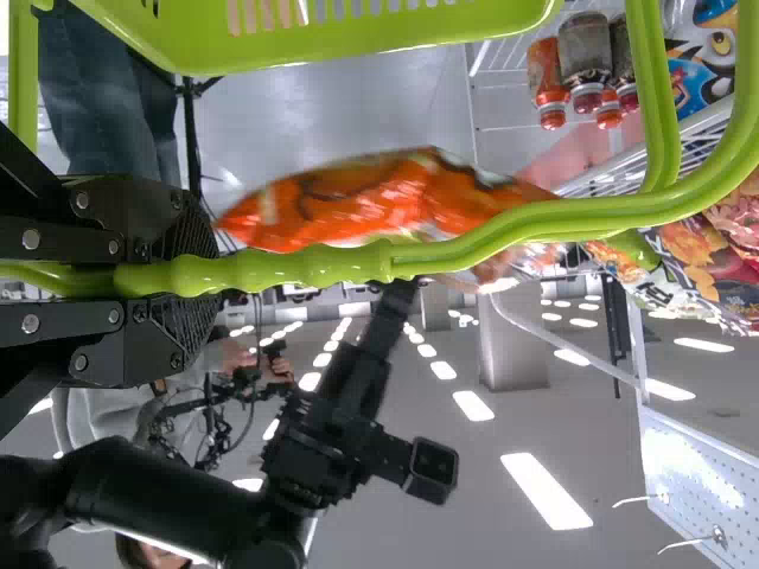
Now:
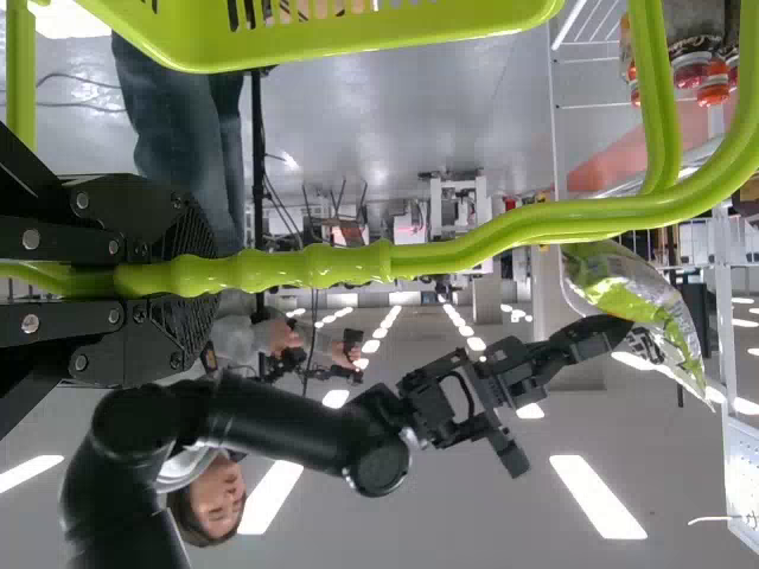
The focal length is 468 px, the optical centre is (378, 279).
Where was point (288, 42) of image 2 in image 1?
moved
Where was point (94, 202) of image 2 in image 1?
on the gripper
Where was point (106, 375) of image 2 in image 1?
on the gripper
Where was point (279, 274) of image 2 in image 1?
moved
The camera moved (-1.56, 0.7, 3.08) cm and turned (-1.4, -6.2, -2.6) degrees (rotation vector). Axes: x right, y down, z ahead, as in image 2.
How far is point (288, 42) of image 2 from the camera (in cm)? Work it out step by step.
Same point in image 1: it moved, so can't triangulate
Estimated depth ≈ 33.9 cm
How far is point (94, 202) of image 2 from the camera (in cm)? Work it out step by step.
Same point in image 1: it moves with the camera, so can't triangulate
Estimated depth ≈ 14.8 cm
